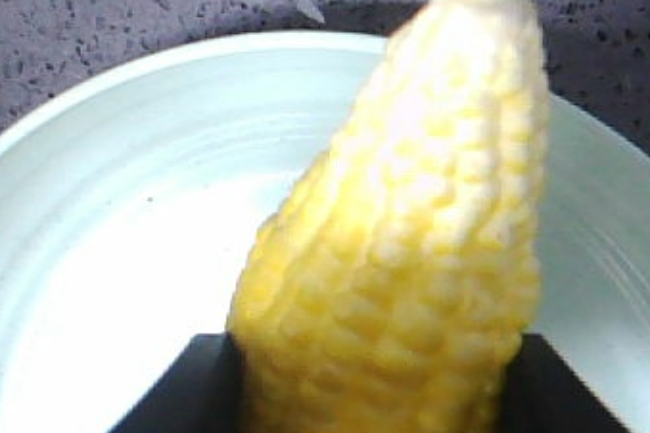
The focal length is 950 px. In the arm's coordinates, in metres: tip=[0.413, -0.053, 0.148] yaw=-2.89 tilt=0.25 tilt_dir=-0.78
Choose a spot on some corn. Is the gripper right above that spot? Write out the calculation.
Corn: pixel (386, 292)
Spot straight below the gripper: (371, 405)
Gap right in the image: about 0.003 m
Gap up in the image: about 0.019 m
Image right, in the arm's axes = (cos(yaw), sin(yaw)) = (cos(-2.89), sin(-2.89)) = (-0.969, -0.249)
Image up, in the arm's axes = (-sin(yaw), cos(yaw)) = (0.249, -0.969)
Move = gap right * image right + gap up * image up = 0.003 * (-0.969, -0.249) + 0.019 * (0.249, -0.969) = (0.002, -0.019) m
Goal = tip + move = (0.413, -0.053) + (0.002, -0.019) = (0.415, -0.072) m
Distance to move = sqrt(0.002^2 + (-0.019)^2) = 0.019 m
Lined up (within 0.02 m)? 0.019 < 0.02, so yes
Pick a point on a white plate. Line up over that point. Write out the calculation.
White plate: pixel (89, 240)
Spot straight below the gripper: (371, 405)
Gap right in the image: about -0.069 m
Gap up in the image: about 0.000 m
Image right, in the arm's axes = (cos(yaw), sin(yaw)) = (cos(-2.89), sin(-2.89)) = (-0.969, -0.249)
Image up, in the arm's axes = (-sin(yaw), cos(yaw)) = (0.249, -0.969)
Move = gap right * image right + gap up * image up = -0.069 * (-0.969, -0.249) + 0.000 * (0.249, -0.969) = (0.067, 0.017) m
Goal = tip + move = (0.413, -0.053) + (0.067, 0.017) = (0.480, -0.036) m
Distance to move = sqrt(0.067^2 + 0.017^2) = 0.069 m
Lined up before the move (within 0.02 m)? 0.069 >= 0.02, so no
